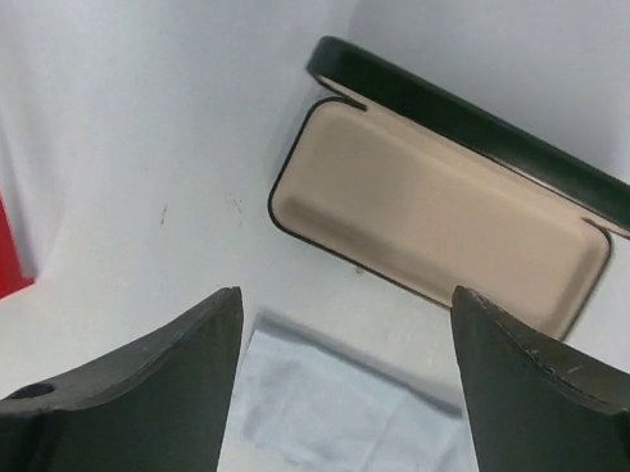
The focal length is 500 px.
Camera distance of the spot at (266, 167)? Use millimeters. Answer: ~258 mm
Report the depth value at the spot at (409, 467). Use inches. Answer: ~11 in
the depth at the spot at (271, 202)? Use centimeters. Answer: ~26 cm
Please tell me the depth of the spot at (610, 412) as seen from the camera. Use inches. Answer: ~2 in
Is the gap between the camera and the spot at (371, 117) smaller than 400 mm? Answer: Yes
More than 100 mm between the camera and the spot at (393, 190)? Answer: Yes
